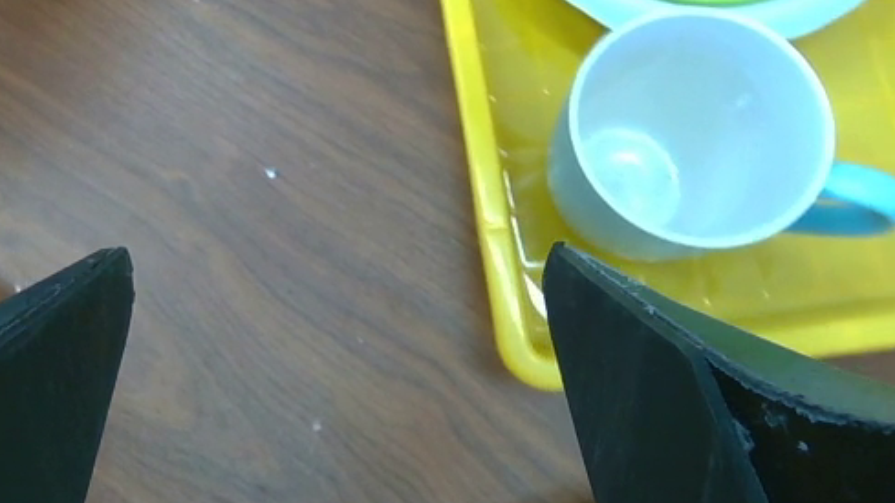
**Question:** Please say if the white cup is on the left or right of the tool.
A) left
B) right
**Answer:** B

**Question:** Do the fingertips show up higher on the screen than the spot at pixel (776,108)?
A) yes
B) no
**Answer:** B

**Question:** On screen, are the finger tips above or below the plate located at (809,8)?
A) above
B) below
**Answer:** B

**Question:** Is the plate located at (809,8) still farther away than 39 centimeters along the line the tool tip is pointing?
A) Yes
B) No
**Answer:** B

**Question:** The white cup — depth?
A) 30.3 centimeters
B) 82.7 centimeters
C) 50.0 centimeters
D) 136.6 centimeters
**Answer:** A

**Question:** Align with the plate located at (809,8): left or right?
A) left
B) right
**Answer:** B

